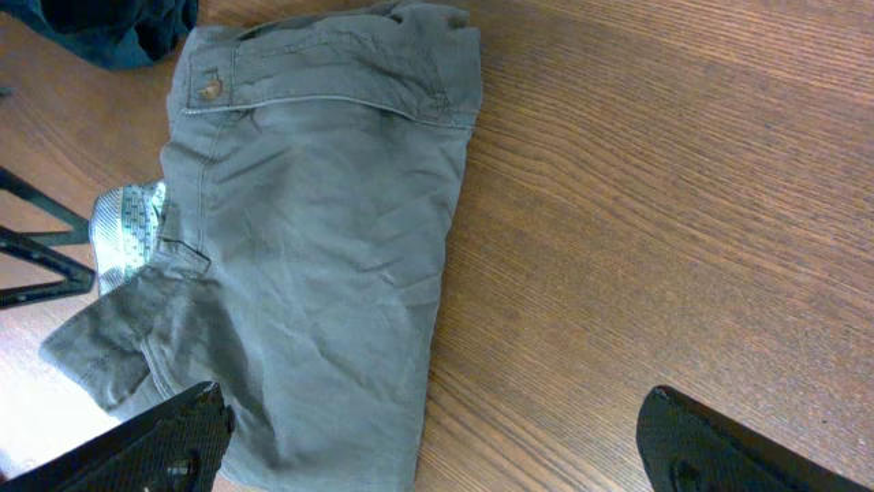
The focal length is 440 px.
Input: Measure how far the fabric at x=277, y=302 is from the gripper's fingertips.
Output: about 20.2 centimetres
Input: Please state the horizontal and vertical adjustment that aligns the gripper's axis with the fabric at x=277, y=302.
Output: left by 9.7 centimetres and down by 7.5 centimetres
